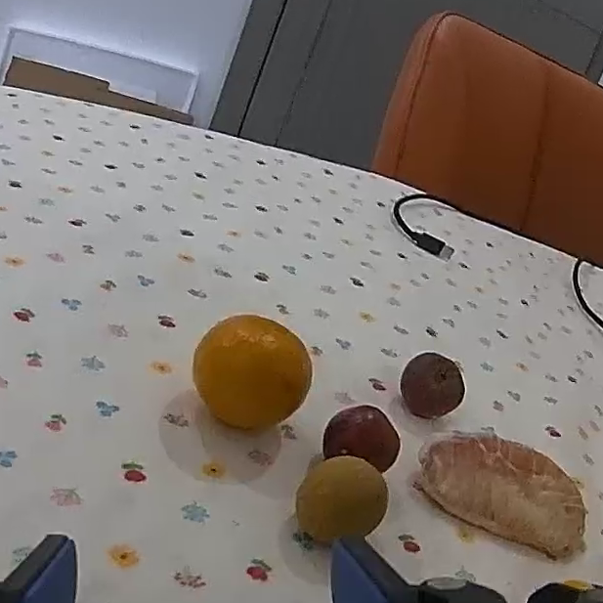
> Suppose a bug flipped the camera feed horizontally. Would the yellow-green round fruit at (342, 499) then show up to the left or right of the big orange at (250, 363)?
left
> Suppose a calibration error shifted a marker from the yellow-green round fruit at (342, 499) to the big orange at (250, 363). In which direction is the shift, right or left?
left
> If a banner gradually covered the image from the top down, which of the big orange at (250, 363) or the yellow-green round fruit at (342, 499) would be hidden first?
the big orange
